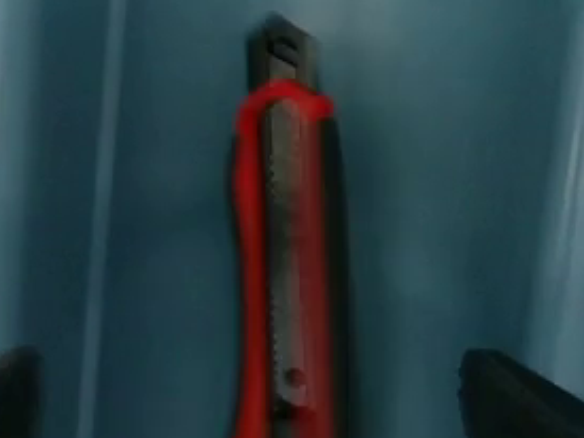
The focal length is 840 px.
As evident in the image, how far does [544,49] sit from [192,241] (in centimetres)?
10.6

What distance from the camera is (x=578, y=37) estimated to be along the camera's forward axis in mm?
180

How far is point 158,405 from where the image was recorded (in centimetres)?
24.1

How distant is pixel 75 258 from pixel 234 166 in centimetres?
5.1

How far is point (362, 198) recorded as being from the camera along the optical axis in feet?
0.78

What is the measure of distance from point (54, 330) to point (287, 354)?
0.218 ft

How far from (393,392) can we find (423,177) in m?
0.06

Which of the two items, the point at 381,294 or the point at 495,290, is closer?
the point at 495,290

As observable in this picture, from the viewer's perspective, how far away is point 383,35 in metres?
0.23

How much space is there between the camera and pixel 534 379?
12.3cm

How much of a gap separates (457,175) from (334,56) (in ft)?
0.15

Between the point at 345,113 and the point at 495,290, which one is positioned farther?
the point at 345,113

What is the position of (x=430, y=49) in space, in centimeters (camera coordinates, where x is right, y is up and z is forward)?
(3.7, 4.5, 22.8)

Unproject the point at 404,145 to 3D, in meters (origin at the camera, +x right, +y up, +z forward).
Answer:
(0.031, 0.020, 0.232)

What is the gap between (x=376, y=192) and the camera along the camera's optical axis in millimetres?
237

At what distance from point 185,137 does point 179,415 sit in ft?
0.27

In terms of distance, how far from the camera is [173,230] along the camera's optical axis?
23.3 centimetres

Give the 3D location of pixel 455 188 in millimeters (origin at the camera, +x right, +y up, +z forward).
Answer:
(44, 8, 227)

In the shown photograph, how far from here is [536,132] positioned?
201 mm

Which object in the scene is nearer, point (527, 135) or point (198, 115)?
point (527, 135)

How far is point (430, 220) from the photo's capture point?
0.23 meters
